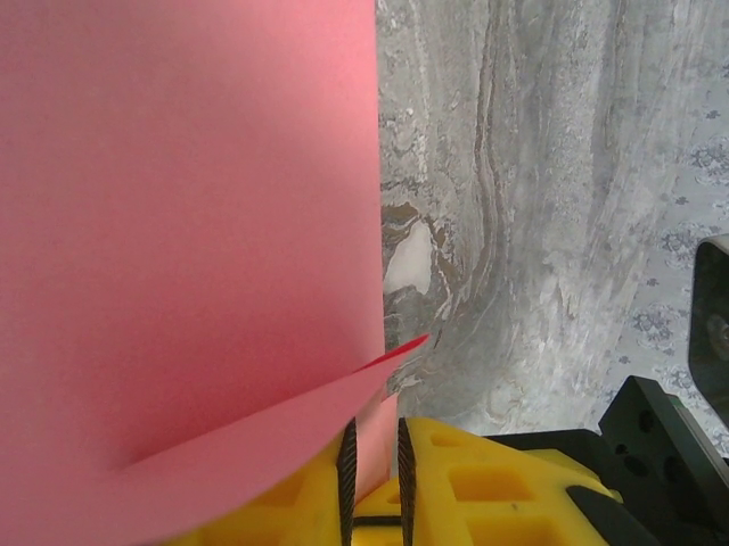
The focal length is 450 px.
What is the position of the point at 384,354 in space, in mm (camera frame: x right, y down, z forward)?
(3, 19, 107)

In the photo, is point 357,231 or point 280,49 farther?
point 357,231

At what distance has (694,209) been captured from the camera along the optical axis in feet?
1.909

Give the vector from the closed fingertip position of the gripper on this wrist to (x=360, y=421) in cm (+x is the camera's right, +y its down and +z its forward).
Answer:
(-0.4, 0.0, 1.2)

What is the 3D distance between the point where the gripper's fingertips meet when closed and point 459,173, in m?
0.065

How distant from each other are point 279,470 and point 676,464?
106 millimetres

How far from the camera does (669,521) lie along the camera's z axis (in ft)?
0.332

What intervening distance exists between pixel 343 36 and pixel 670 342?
0.672m

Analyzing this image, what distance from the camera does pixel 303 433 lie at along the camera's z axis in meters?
0.079

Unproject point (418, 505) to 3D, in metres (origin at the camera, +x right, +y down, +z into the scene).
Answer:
(0.007, 0.031, 0.060)

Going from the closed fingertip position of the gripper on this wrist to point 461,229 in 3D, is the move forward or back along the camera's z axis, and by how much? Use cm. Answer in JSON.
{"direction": "forward", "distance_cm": 2.7}

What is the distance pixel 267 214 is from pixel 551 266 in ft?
0.561

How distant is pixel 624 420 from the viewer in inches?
5.39

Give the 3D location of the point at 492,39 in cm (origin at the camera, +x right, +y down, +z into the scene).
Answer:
(2.8, -5.5, 10.3)

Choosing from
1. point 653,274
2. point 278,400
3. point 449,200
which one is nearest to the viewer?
point 278,400

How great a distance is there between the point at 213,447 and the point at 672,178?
603mm

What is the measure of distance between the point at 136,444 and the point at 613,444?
0.137 meters

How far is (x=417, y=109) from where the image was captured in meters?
0.088

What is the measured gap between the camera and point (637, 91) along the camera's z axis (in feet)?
0.786

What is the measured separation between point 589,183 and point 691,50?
0.233m

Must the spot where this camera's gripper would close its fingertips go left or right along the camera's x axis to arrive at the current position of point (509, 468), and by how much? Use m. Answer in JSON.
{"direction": "right", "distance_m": 0.020}

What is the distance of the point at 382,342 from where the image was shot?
0.104 m

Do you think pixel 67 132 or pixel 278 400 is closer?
pixel 67 132

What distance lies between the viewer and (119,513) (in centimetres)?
6.1

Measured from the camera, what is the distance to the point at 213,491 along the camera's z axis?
6.2cm

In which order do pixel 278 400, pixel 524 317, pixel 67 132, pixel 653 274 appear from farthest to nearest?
pixel 653 274, pixel 524 317, pixel 278 400, pixel 67 132
